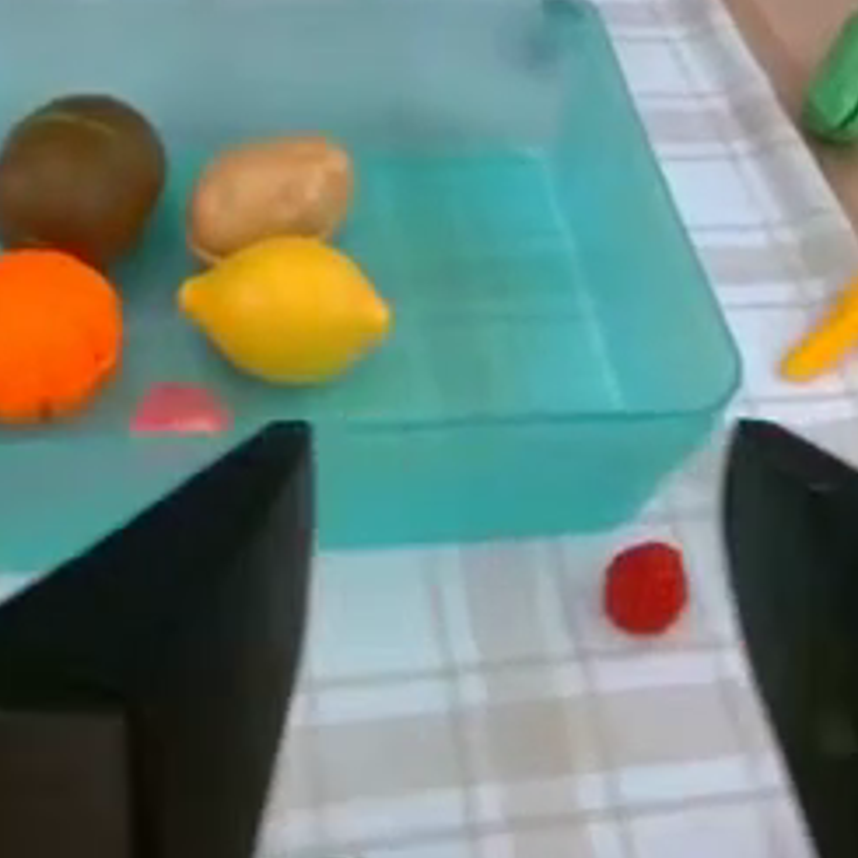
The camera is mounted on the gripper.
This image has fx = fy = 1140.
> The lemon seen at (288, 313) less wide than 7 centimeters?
yes
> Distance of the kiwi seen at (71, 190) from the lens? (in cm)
Depth: 34.3 centimeters.
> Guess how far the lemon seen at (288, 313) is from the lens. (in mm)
327 millimeters, roughly.
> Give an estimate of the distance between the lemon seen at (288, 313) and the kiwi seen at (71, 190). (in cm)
About 7.9 centimeters.
